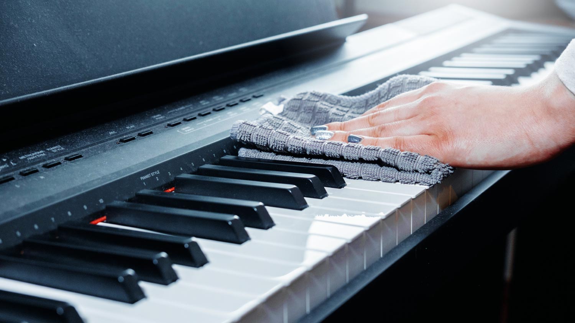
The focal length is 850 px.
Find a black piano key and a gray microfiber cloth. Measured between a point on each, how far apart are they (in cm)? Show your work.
Black piano key: at (103, 258), depth ≈ 45.2 cm
Gray microfiber cloth: at (337, 154), depth ≈ 57.4 cm
Gap in the image plane ≈ 14.3 cm
Depth gap = 57.4 − 45.2 = 12.2 cm
Distance = √(gap in the image plane² + depth gap²) = √(14.3² + 12.2²) = 18.8 cm
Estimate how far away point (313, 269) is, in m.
0.455
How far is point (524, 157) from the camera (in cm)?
61.0
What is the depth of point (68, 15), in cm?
60.5
